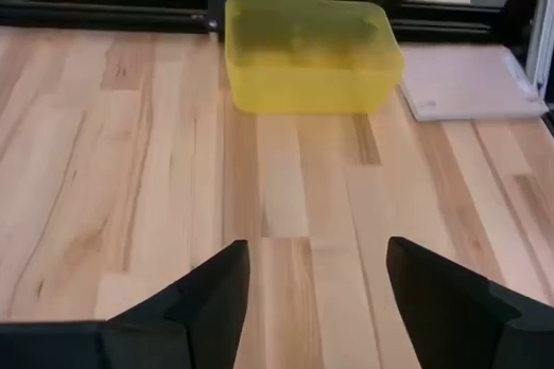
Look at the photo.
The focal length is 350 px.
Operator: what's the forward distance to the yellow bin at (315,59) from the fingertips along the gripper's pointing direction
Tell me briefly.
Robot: 374 mm ahead.
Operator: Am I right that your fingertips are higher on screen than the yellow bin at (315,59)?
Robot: No.
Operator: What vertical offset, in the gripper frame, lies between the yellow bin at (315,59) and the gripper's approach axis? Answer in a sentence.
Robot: It's 67 mm up.
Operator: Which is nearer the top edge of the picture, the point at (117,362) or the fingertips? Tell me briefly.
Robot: The fingertips are closer to the top edge than the point at (117,362).
